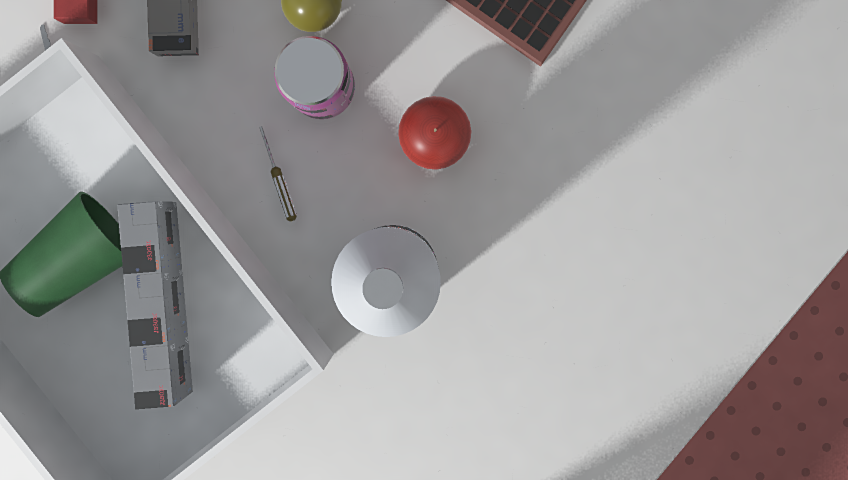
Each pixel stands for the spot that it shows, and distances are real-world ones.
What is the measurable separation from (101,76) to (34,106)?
0.308 feet

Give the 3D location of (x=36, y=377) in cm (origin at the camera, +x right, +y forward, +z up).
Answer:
(-38.9, 116.7, -13.8)

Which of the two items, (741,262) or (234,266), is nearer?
(234,266)

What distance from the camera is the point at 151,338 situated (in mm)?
1077

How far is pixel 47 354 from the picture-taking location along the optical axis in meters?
1.167

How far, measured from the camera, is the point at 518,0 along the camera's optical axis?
1.144 meters

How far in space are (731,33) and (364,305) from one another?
0.513 meters

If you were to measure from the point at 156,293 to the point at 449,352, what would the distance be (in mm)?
296

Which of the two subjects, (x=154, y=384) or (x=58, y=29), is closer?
(x=154, y=384)

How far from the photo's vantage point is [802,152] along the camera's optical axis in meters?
1.165

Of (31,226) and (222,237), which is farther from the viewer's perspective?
(31,226)

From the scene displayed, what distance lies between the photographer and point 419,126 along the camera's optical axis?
1101mm

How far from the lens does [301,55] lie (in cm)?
103.0

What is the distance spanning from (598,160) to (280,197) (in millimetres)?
320

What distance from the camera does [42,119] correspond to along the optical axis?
3.809 ft

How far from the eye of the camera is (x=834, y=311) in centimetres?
187.7

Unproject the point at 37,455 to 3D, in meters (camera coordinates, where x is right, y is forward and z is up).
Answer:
(-0.351, 1.056, -0.196)
